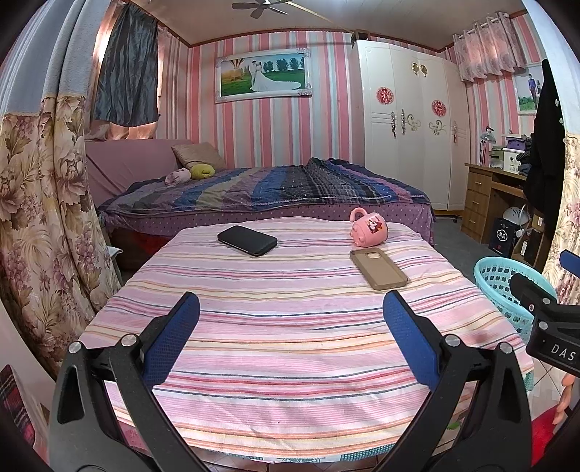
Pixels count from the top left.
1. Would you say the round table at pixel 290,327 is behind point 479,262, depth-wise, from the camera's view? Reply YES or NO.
NO
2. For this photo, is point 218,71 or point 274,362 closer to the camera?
Point 274,362 is closest.
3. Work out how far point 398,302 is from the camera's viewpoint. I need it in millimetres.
It's about 91 mm away.
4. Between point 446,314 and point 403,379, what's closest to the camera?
Point 403,379 sits closer.
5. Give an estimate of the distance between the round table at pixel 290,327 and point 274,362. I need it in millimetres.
Best guess: 64 mm.
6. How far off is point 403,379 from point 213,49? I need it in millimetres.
Somewhere around 3744 mm.
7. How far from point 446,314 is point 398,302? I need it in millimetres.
I'd say 279 mm.
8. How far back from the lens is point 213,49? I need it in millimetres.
Estimated at 2330 mm.
